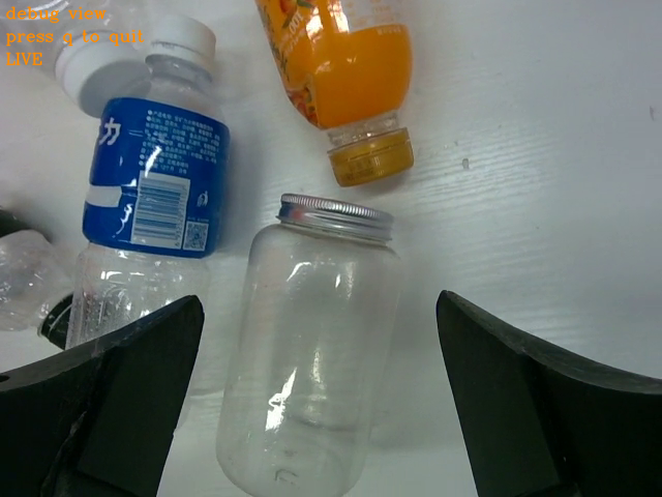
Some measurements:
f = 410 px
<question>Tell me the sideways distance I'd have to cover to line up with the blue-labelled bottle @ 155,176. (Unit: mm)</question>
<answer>left by 73</answer>
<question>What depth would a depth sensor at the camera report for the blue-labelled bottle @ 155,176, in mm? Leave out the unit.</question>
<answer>181</answer>
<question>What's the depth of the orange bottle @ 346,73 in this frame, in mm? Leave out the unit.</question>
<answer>168</answer>
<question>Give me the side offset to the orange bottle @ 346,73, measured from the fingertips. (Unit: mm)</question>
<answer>right by 11</answer>
